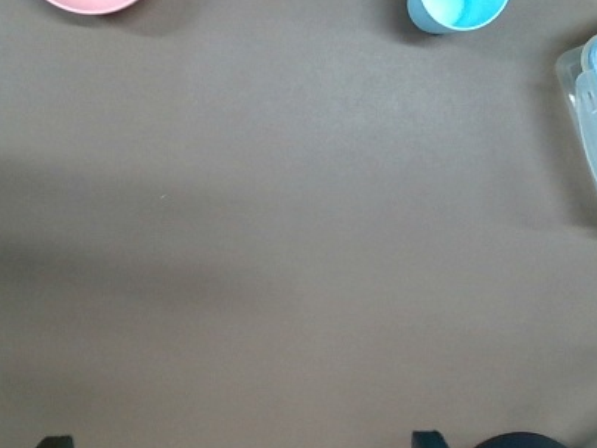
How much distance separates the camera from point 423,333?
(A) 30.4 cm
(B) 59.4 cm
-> B
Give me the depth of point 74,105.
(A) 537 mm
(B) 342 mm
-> A
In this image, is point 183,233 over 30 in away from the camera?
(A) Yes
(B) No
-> B
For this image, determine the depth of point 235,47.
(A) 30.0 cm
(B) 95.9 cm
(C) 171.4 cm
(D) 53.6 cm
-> D
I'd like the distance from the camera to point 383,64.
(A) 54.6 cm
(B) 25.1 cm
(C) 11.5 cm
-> A
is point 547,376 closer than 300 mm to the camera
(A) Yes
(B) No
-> B
